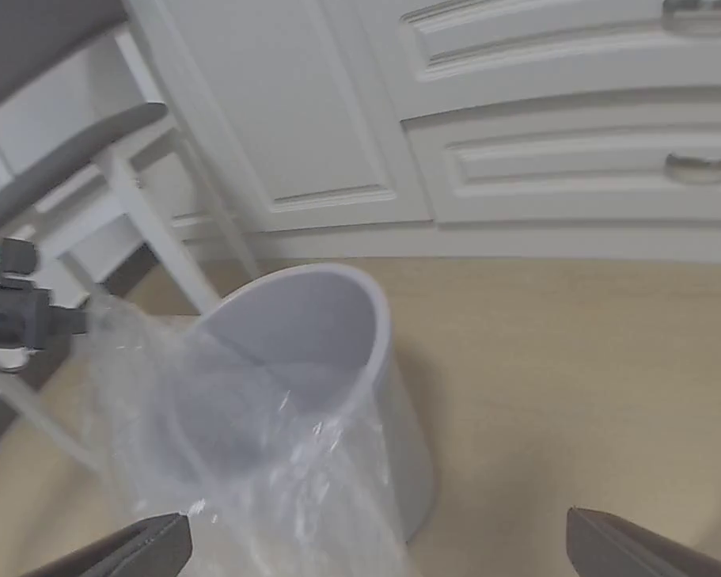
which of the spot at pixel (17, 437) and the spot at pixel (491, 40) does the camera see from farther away The spot at pixel (17, 437).
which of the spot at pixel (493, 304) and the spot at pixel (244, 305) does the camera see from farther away The spot at pixel (493, 304).
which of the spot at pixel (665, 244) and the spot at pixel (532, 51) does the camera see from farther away The spot at pixel (665, 244).
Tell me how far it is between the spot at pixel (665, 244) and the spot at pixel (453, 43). 0.400 meters.
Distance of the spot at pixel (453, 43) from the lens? 0.448 meters.
